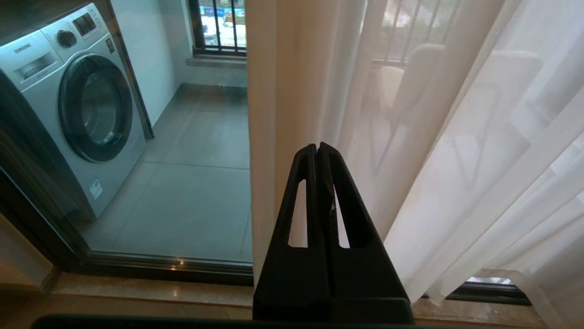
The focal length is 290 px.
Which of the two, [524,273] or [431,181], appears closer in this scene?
[431,181]

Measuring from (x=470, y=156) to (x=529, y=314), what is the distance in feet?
3.185

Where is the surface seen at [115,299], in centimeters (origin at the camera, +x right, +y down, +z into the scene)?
(-63.9, 47.3, 101.5)

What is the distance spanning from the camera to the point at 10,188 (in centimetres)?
71.6

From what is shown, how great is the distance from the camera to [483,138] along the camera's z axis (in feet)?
2.167

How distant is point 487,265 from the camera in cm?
113.5

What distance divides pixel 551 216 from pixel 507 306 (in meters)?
0.520

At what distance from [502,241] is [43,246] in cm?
147.6

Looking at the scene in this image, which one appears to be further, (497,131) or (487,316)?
(487,316)

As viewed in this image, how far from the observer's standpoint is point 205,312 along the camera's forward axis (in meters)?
1.011

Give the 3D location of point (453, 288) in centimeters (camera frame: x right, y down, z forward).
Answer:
(60.3, 47.1, 111.0)

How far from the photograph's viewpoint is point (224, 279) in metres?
1.092

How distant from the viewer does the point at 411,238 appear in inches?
35.05

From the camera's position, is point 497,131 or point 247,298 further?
point 247,298

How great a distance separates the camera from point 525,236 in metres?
1.004

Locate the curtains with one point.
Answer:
(410, 137)

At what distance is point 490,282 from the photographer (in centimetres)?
121.1

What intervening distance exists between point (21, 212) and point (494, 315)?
1709 mm
